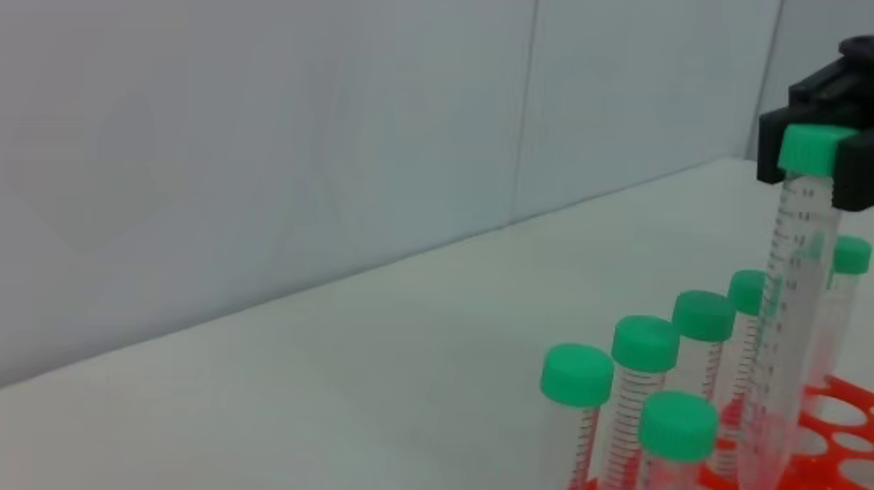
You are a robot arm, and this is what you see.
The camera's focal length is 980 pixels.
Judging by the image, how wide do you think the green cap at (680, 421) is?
The real width of the green cap at (680, 421) is roughly 20 millimetres.
